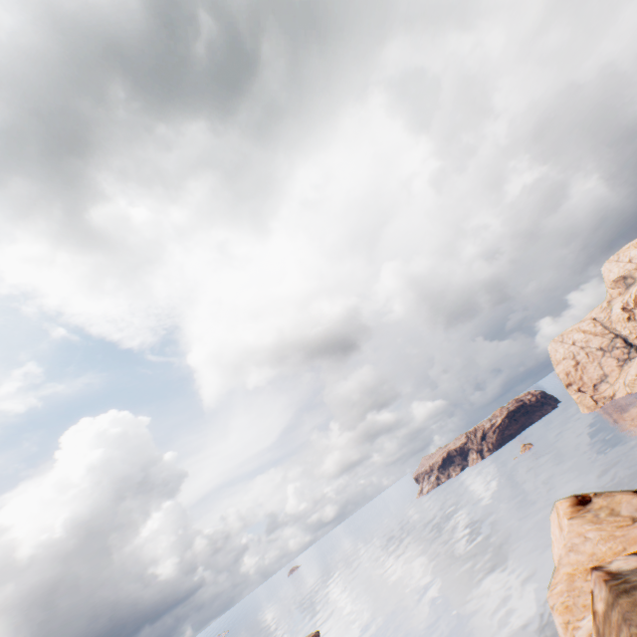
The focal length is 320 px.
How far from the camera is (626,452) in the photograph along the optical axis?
237 feet

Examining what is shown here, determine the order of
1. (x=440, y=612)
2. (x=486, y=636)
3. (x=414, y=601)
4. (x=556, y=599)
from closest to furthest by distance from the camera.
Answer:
(x=556, y=599), (x=486, y=636), (x=440, y=612), (x=414, y=601)

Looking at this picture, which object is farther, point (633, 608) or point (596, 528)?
point (596, 528)

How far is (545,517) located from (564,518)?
69.2 m

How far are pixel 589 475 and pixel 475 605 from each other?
136ft

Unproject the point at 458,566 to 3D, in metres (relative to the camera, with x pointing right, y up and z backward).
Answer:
(33.42, -59.35, -76.12)

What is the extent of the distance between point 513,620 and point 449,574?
3169 cm

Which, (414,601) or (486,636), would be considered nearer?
(486,636)

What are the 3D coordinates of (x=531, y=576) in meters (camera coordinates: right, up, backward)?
(36.39, -44.02, -54.28)

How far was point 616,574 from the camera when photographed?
18.0 feet

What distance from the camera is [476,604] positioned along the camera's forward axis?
57.6 m

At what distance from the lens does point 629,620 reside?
445 centimetres

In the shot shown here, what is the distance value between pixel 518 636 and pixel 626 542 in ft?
161

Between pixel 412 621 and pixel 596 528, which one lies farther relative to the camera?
pixel 412 621

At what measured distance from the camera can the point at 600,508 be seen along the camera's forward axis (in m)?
17.2

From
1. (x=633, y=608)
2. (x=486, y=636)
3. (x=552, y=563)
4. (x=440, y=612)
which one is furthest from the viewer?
(x=440, y=612)

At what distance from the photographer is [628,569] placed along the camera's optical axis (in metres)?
5.50

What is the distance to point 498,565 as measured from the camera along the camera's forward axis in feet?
212

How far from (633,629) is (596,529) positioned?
1533cm

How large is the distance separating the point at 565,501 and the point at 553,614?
8.84 m

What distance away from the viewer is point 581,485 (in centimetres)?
7231

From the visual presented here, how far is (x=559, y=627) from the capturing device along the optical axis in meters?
12.9

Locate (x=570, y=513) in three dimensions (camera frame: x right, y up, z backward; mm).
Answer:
(14222, -10968, -17953)
